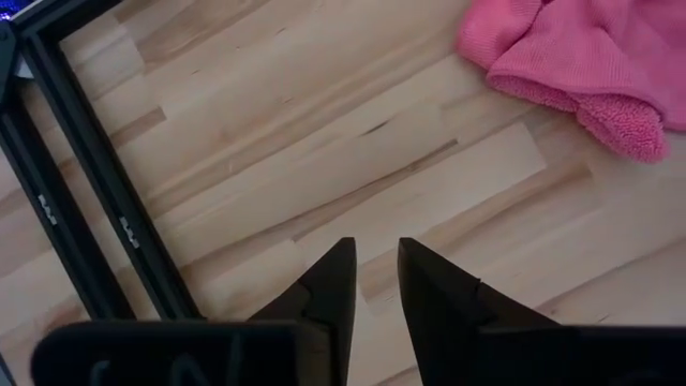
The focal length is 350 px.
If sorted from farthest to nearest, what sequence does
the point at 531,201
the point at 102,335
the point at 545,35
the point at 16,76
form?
the point at 16,76 > the point at 531,201 > the point at 545,35 > the point at 102,335

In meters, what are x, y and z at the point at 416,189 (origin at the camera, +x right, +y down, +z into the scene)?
(0.056, -0.006, 0.275)

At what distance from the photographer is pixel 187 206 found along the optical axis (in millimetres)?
292

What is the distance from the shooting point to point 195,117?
28.9 cm

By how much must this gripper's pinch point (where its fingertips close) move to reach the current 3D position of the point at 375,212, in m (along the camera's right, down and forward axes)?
(0.014, -0.006, 0.169)

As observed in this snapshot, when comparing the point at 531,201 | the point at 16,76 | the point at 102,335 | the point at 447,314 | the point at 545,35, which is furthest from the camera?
the point at 16,76

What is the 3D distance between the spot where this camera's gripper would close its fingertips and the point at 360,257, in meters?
0.173

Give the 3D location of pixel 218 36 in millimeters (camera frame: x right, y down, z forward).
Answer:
(-106, -132, 286)

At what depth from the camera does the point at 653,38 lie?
0.814 ft

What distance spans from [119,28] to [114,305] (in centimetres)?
23.4

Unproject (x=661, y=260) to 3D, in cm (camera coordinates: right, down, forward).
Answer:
(24.0, 4.8, 26.1)

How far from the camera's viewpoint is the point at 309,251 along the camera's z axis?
0.931 ft

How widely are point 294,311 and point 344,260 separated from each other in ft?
0.089

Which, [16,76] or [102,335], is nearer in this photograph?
[102,335]

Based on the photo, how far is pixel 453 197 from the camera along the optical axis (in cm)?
27.3

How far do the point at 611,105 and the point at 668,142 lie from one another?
0.240ft

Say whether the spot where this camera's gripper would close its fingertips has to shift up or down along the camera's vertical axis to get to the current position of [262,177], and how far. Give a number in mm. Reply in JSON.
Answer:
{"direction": "up", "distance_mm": 35}

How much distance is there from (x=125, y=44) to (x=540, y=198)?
1.194ft

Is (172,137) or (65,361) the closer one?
(65,361)

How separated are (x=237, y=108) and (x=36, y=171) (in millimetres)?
176

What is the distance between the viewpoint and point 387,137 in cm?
27.6

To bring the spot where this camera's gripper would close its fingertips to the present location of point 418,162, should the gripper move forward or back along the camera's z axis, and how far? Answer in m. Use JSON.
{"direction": "forward", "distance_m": 0.165}

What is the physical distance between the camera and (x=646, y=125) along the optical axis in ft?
0.735

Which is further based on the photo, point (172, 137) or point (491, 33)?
point (172, 137)

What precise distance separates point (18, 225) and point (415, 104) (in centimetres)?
35.9

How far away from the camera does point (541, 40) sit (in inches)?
9.31

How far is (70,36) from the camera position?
29.7 cm
